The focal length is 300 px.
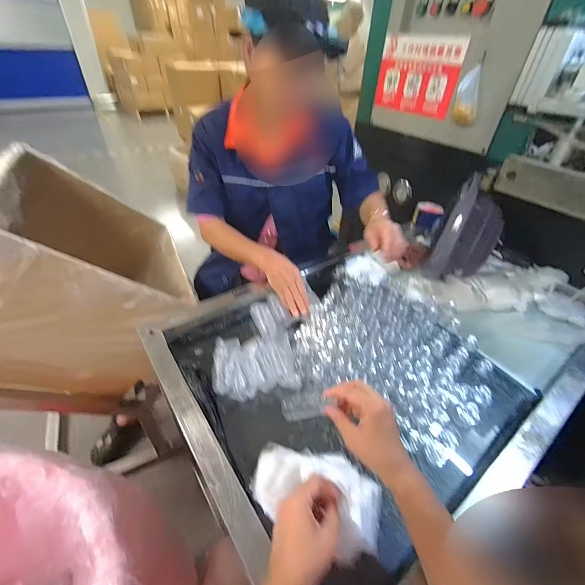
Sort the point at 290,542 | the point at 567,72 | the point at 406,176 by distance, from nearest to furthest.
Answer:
the point at 290,542, the point at 567,72, the point at 406,176

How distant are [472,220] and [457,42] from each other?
22.36 inches

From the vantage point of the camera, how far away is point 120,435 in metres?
1.119

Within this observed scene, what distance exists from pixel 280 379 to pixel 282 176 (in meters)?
0.503

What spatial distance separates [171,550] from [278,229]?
2.440ft

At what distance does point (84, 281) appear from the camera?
64.0 centimetres

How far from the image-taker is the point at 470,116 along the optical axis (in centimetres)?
88.4

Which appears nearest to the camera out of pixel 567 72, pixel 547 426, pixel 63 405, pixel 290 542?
pixel 290 542

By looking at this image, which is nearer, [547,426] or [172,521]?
[547,426]

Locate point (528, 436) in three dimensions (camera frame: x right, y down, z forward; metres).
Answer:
(0.376, 0.228, 0.479)

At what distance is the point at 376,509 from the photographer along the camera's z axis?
1.402ft

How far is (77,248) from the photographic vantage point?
1027 mm

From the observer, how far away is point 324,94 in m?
0.680

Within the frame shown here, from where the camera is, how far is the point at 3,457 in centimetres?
48.5

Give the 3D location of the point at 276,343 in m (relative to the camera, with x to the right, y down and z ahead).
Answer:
(-0.034, 0.107, 0.630)

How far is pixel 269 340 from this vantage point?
63.5 cm

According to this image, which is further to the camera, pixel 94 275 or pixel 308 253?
pixel 308 253

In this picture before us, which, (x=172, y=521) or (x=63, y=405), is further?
(x=63, y=405)

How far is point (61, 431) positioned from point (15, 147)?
0.978 m

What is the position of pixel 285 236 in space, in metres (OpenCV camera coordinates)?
(-0.019, -0.157, 0.847)

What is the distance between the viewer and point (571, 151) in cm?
61.6

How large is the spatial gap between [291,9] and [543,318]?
2.837 ft

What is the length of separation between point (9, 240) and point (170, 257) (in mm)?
501
